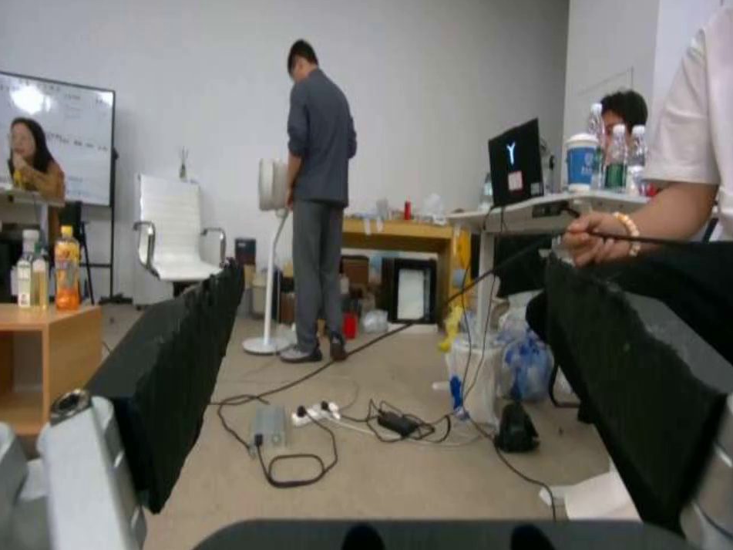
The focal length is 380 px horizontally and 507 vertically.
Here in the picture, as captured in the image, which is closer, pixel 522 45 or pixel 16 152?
pixel 16 152

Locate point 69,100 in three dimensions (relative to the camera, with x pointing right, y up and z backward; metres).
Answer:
(-2.811, 1.240, -3.573)

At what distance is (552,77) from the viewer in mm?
4651

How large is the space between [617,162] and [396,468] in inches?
39.67

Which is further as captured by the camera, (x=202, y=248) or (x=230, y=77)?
(x=230, y=77)

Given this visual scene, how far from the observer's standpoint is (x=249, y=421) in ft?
5.12

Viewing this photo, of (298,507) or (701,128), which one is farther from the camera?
(298,507)

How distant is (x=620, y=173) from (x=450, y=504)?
0.89m

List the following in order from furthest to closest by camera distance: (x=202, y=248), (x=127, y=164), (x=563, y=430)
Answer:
(x=127, y=164)
(x=202, y=248)
(x=563, y=430)

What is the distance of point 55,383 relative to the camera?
108.9 cm

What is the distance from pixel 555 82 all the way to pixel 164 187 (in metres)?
4.49

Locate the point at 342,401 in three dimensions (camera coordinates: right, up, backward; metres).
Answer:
(-0.109, -0.454, -1.805)

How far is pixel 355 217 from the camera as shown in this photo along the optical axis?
332.0cm

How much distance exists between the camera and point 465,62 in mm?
4413

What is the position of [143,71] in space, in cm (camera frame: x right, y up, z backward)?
(-223.8, 154.0, -378.6)

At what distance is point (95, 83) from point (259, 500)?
4.01 meters

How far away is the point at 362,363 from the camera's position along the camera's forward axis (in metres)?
2.40

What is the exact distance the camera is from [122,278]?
3.83 metres

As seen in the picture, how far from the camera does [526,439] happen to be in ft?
4.60

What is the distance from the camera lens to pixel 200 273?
8.197 feet

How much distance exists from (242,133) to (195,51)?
762 millimetres

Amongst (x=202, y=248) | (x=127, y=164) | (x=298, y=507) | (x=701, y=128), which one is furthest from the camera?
(x=127, y=164)

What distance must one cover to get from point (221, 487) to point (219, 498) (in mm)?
48
